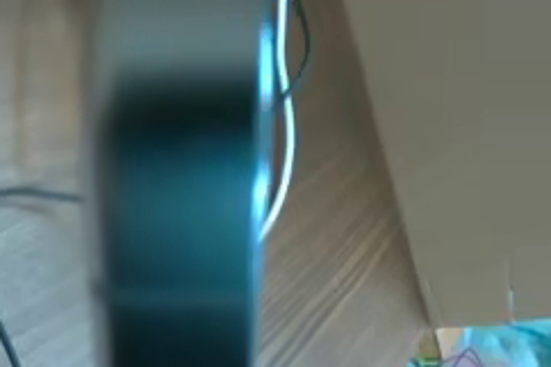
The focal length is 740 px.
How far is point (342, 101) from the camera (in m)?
0.849
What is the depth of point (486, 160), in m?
0.867
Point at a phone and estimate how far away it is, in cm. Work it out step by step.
Pixel: (187, 219)
Opposite edges: (92, 281), (258, 281)
Apparent size = 258 - 92 = 166 px
Physical size ≈ 1.1 cm
Distance = focal length · physical size / apparent size = 740 · 1.1 / 166 = 4.9 cm
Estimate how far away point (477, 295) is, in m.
0.948
